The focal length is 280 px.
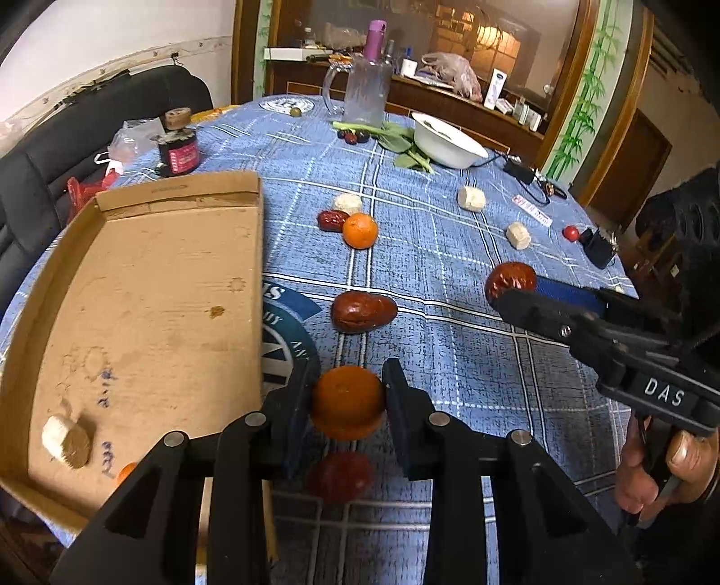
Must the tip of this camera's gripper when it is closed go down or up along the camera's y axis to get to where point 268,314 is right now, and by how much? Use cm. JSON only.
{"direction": "up", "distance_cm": 2.1}

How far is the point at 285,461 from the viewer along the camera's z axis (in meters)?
0.07

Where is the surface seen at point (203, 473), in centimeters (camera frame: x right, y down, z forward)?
(-4.3, 5.4, 6.3)

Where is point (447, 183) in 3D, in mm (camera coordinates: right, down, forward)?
(143, -160, 356)

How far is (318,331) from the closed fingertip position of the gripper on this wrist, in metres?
0.07

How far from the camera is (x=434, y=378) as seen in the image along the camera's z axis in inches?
7.11

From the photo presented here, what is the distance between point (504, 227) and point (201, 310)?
14.68 inches

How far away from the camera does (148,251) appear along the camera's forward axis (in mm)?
205

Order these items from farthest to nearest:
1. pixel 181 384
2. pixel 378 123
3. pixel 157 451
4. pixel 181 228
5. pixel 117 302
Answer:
pixel 378 123, pixel 181 228, pixel 117 302, pixel 181 384, pixel 157 451

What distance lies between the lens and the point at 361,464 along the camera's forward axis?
0.12 metres

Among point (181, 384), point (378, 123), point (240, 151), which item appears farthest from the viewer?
point (378, 123)

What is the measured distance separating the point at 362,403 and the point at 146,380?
0.14 metres

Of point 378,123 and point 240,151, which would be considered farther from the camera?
point 378,123

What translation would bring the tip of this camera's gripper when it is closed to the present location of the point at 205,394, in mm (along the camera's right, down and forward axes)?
(-84, 24, 12)

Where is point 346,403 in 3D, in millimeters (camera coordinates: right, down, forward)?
(0, 42, 103)

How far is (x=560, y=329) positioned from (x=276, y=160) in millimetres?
353

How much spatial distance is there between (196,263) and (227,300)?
52 millimetres

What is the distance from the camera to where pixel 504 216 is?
35.2 centimetres

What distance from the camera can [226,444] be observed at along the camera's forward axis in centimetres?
6.4

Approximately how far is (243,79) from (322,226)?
1.46 metres

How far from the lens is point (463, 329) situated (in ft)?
0.69

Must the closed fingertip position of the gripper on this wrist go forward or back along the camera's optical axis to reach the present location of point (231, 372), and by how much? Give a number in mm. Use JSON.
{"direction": "forward", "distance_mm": 25}

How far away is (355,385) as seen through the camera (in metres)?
0.11

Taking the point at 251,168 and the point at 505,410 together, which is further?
the point at 251,168

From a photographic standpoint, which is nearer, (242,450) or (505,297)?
(242,450)

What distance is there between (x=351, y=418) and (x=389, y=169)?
1.123ft

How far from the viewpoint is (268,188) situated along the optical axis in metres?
0.29
